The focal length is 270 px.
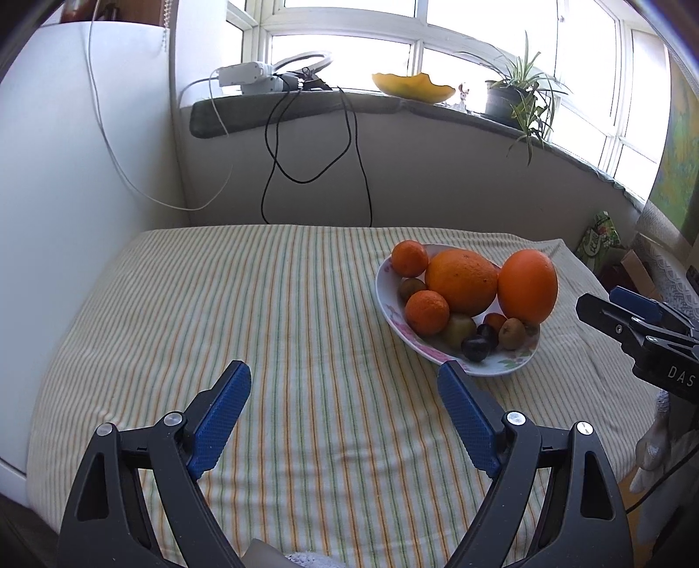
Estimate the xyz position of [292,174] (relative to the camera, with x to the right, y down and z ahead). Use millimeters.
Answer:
(-103, -232, 491)

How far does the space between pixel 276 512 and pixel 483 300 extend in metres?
0.23

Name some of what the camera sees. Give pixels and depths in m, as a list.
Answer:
- floral plate (502, 365): 0.185 m

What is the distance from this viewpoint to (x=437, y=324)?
21.2cm

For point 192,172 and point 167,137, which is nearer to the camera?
point 167,137

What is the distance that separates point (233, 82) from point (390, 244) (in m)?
0.47

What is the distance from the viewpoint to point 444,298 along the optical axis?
0.732 feet

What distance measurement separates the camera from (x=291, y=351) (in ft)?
0.73

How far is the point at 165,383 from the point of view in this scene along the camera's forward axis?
181 millimetres

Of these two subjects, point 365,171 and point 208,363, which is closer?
point 208,363

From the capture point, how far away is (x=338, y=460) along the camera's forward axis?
0.504 feet

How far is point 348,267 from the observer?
31.1cm

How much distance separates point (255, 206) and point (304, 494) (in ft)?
1.73

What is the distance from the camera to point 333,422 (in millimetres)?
175

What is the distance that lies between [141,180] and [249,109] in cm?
23.7

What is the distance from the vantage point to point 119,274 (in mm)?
272

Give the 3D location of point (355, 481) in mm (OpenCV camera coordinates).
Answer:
(7, 124, 143)

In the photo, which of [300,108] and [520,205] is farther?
[520,205]
